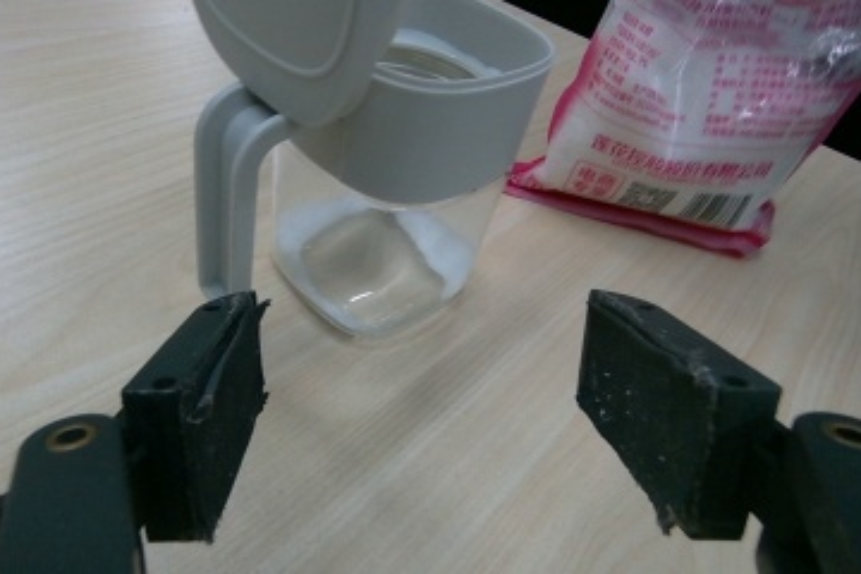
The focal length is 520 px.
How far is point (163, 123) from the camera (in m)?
0.282
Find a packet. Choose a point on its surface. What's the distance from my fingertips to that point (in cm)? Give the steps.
Where the fingertips would meet: at (424, 321), depth ≈ 11.4 cm
Packet: at (713, 89), depth ≈ 23.2 cm
Forward = object depth - fingertip depth = 23.2 - 11.4 = 11.8 cm
Right of the fingertips ≈ 14.1 cm
Down from the fingertips ≈ -9.7 cm
Total distance = √(forward² + right² + down²) = √(11.8² + 14.1² + (-9.7)²) = 20.8 cm
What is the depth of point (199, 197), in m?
0.152
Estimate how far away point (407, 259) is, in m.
0.231
